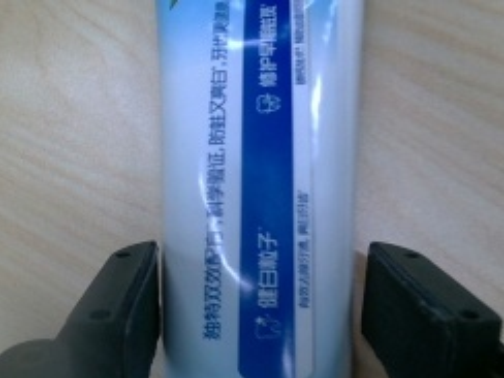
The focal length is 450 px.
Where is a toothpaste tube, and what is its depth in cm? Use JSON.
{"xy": [261, 56], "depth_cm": 9.9}
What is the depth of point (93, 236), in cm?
12.4
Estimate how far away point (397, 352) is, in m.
0.079
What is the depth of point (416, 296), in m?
0.073
